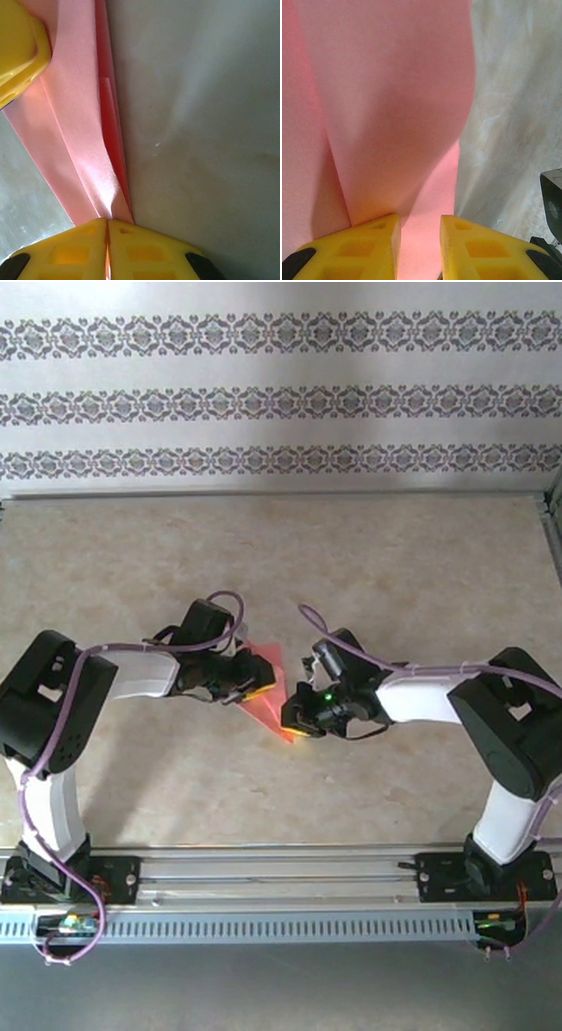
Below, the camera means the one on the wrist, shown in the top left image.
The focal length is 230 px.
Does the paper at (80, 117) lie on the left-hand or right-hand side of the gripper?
Horizontally, the paper at (80, 117) is offset from the gripper to the left.
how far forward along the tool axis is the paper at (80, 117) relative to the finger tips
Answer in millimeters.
Moving straight along its axis, the tool tip reaches the level of the paper at (80, 117) after 8 mm.
